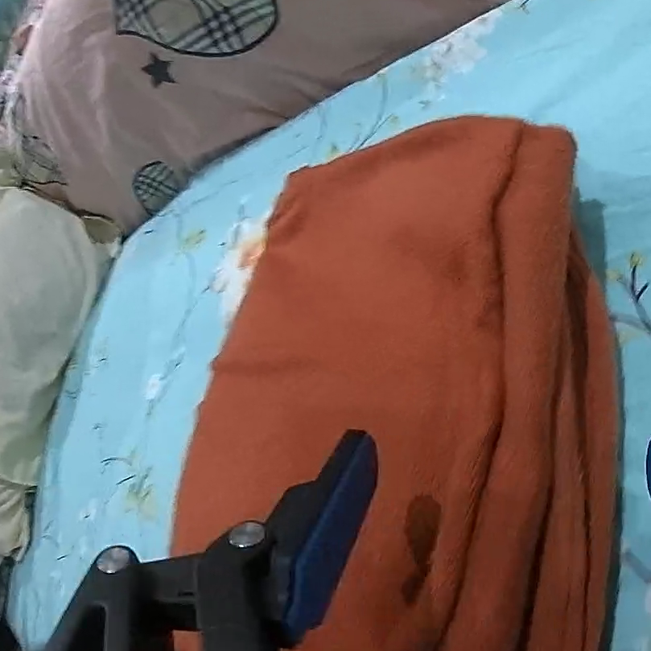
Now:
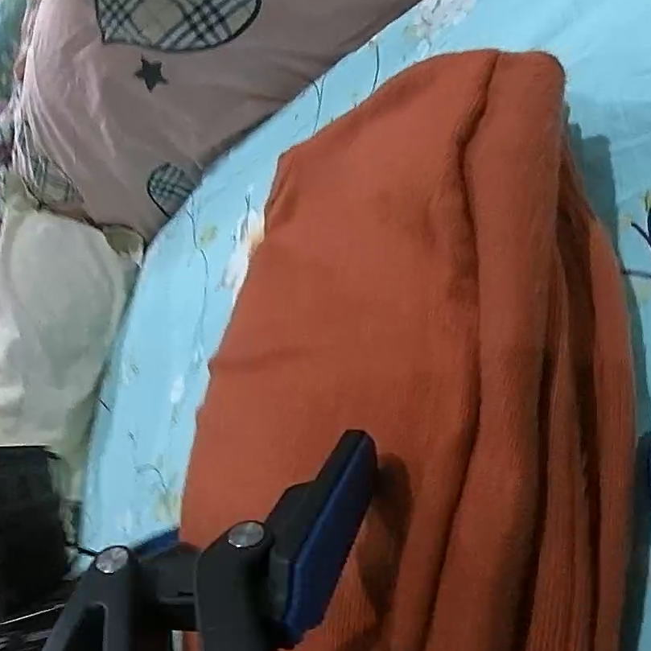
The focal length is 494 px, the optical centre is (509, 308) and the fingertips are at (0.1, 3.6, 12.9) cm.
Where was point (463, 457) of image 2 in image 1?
[482, 465]
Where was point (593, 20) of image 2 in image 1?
[596, 92]
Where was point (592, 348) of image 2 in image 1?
[585, 376]
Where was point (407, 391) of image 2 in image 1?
[425, 407]
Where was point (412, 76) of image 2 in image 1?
[439, 129]
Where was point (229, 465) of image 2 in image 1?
[230, 464]
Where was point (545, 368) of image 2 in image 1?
[555, 393]
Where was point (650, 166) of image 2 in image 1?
[636, 231]
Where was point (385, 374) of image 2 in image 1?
[401, 389]
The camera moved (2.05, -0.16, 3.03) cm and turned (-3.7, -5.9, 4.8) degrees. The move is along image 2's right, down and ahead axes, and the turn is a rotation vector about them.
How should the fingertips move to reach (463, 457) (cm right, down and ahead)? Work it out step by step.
Match in image 1: (482, 465)
Lens distortion: small
Corrected for the turn = (482, 465) rotated by (3.7, 5.9, -4.8) degrees = (545, 430)
Shift in x = 545 - 463 = 82 px
Pixels from centre = 545 - 509 = 36 px
Depth = (focal length * move right - pixels from centre * move ahead) / shift = (494 * 2.05 - 36 * 3.03) / 82 = (1012.7 - 109.08) / 82 = 903.62 / 82 = 11.0 cm
Right of the camera ≈ -1.1 cm
Down from the camera ≈ 3.5 cm
Offset = (right, down, depth) - fingertips = (-1.1, 3.5, 11.0) - (0.1, 3.6, 12.9) = (-1.2, -0.1, -1.9) cm
If I closed now, would that point be between the fingertips? yes
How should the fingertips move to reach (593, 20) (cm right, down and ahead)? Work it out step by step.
Match in image 1: (596, 92)
Lens distortion: too large to triangulate
Depth by eye ≈ 19.2 cm
Right of the camera ≈ 3.7 cm
Down from the camera ≈ -12.9 cm
Offset = (right, down, depth) - fingertips = (3.7, -12.9, 19.2) - (0.1, 3.6, 12.9) = (3.6, -16.5, 6.3) cm
If I closed now, would that point be between the fingertips? no
